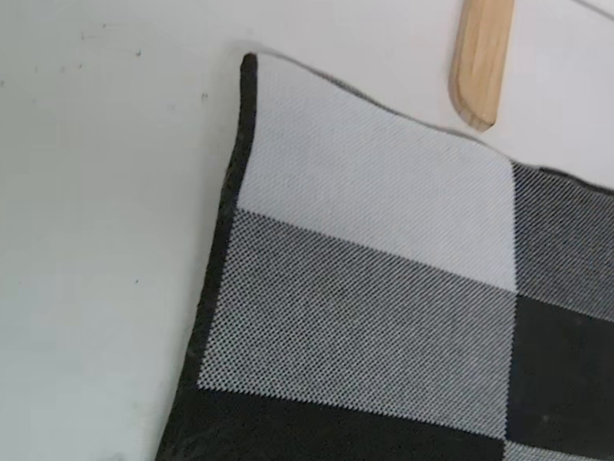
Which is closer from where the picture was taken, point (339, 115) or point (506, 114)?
point (339, 115)

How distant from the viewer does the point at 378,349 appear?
0.859 feet

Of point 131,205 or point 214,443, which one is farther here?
point 131,205

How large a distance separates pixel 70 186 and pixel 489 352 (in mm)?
218

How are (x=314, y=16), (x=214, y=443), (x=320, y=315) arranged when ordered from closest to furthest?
1. (x=214, y=443)
2. (x=320, y=315)
3. (x=314, y=16)

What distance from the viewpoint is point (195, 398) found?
0.239 meters

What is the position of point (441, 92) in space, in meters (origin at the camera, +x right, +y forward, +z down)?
(0.082, 0.309, -0.078)

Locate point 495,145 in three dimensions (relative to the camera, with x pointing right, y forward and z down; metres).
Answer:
(0.115, 0.311, -0.049)

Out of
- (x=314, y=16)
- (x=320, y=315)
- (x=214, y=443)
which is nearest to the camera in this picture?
(x=214, y=443)

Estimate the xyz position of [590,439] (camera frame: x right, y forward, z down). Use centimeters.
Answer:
(15.6, 27.8, 10.7)

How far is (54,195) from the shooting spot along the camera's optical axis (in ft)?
0.833

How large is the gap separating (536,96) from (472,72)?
5.4 centimetres

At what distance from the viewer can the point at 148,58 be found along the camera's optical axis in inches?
10.85

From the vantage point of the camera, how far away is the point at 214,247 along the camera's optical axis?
250 millimetres

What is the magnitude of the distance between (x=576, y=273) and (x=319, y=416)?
16.8 centimetres

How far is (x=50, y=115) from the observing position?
26.0cm

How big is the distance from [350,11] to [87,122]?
15.2 centimetres

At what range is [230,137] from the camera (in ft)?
0.904

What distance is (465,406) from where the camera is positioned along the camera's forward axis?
0.266 m

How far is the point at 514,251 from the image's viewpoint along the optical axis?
0.290 m

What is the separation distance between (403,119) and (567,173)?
0.116 m

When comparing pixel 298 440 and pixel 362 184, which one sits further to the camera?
pixel 362 184

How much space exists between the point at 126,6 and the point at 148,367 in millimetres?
166
